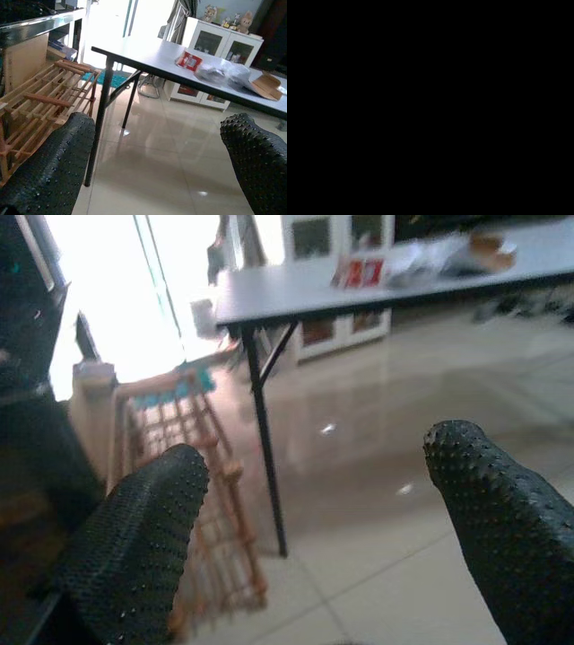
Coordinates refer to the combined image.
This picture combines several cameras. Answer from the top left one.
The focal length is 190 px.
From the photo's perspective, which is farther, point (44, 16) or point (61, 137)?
point (44, 16)

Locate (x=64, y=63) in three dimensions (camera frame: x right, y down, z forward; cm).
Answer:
(-39.4, -21.9, 97.8)

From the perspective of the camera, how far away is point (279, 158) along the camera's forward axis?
0.211ft

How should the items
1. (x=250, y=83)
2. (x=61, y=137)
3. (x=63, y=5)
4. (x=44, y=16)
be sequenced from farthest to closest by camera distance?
(x=63, y=5) → (x=44, y=16) → (x=250, y=83) → (x=61, y=137)

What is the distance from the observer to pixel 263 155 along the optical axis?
0.07m

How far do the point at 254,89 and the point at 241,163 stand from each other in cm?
62.5

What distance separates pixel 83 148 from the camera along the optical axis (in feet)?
0.28

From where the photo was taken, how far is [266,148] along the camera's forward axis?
0.07 m

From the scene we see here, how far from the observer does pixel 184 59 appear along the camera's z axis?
2.160 ft

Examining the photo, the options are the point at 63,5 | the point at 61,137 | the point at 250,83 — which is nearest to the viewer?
the point at 61,137

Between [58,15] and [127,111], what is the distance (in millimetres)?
675

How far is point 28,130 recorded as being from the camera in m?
0.75

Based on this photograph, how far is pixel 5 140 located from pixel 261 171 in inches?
33.42

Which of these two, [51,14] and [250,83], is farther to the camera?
[51,14]

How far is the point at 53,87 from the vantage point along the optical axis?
2.845ft

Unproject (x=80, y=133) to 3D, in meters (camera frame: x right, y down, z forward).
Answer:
(-0.027, 0.011, 0.082)

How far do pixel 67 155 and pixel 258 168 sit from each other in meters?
0.07

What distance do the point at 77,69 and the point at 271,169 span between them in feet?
3.31

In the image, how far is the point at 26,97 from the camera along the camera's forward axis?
2.236 ft

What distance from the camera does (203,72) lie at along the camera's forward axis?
1.974 ft

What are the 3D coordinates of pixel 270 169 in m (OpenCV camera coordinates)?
(0.043, 0.021, 0.065)

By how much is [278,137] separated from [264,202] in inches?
0.96
